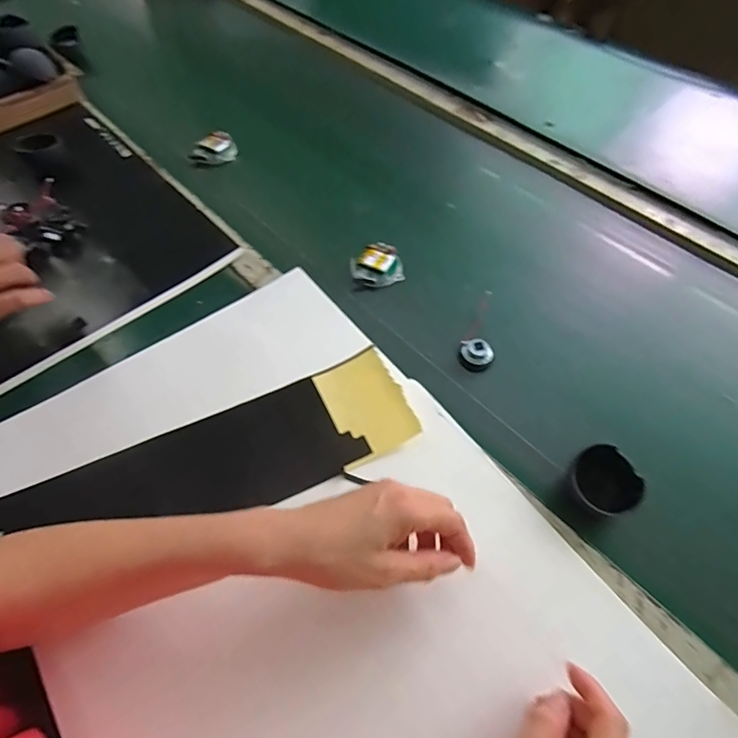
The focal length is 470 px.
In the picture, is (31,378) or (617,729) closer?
(617,729)

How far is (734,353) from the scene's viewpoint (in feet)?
1.67

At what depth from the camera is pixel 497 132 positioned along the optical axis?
0.73 m

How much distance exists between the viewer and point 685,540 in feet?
1.38

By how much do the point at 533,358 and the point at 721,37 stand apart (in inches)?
88.64

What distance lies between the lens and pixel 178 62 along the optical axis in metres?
1.16

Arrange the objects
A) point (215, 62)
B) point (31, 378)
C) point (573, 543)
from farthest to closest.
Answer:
point (215, 62) → point (31, 378) → point (573, 543)

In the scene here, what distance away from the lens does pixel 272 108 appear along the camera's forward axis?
0.81 metres

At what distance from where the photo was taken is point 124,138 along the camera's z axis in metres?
0.72

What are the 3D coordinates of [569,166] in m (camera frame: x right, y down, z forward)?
(0.297, -0.300, 0.697)

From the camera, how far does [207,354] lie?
522mm

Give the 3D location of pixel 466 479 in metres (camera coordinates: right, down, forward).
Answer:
(0.086, 0.098, 0.416)

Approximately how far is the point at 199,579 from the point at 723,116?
97.1 centimetres

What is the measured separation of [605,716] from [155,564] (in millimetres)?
292

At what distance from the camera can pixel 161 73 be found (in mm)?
1152

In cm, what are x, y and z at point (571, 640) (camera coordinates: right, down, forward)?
(14.8, 19.8, 34.2)

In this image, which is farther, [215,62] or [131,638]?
[215,62]

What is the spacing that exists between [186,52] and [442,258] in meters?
1.02

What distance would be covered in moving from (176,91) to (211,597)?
1.28 metres

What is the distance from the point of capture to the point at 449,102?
804 mm

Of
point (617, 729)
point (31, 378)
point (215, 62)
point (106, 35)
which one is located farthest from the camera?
point (215, 62)

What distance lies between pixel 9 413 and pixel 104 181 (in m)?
0.38

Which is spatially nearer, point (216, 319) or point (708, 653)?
point (708, 653)
